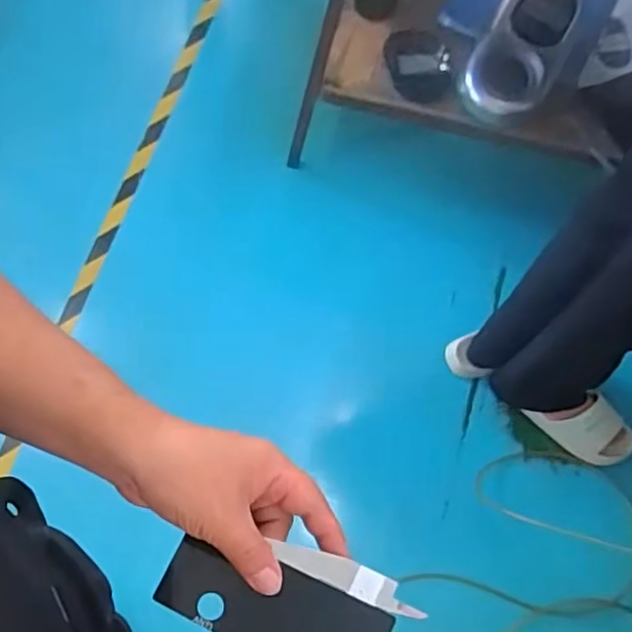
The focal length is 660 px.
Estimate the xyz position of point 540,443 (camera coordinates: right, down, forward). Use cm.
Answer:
(44.7, 28.6, 149.3)

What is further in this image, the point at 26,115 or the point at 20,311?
the point at 26,115

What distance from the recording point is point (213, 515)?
354 mm

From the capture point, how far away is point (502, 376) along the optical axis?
1.435 meters

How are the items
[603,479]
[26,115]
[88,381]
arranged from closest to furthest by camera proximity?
[88,381] → [603,479] → [26,115]

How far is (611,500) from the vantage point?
1.404 m

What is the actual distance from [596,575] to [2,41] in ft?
5.964

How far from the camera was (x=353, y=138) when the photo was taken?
1637mm

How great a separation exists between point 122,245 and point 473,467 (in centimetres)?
145.1

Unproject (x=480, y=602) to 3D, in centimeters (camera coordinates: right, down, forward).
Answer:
(31.2, 56.7, 129.9)

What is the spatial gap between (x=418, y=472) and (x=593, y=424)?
346 millimetres

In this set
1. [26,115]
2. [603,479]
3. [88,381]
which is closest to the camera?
[88,381]

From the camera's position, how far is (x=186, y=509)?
35.1cm

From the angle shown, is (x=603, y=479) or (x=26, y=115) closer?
(x=603, y=479)

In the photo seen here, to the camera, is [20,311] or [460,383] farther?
[460,383]

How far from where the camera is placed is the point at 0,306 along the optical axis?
34.8 centimetres

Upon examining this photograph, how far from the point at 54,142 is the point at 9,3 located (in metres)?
0.323

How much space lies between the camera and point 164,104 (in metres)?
1.740

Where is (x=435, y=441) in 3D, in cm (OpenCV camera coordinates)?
(25.0, 29.6, 153.5)

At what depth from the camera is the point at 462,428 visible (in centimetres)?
150.2

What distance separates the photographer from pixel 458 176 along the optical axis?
161.9 cm

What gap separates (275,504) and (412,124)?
1301mm

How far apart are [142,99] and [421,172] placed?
0.726 meters
